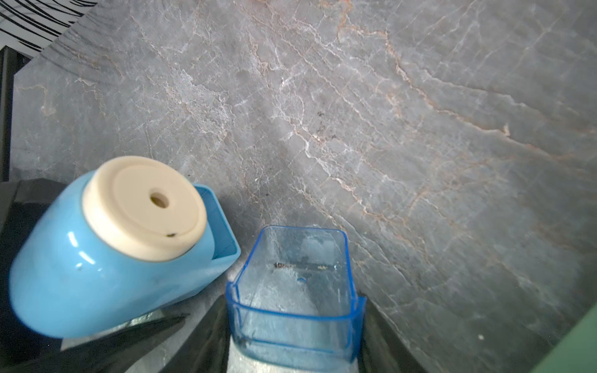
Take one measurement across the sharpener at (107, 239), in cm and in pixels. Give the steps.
Real size ≈ 6.2 cm
Edges: (78, 177), (143, 314)
Apparent size = √((143 − 78)² + (314 − 177)²) = 152 px
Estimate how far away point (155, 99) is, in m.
0.214
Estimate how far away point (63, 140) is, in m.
0.243
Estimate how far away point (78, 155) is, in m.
0.229
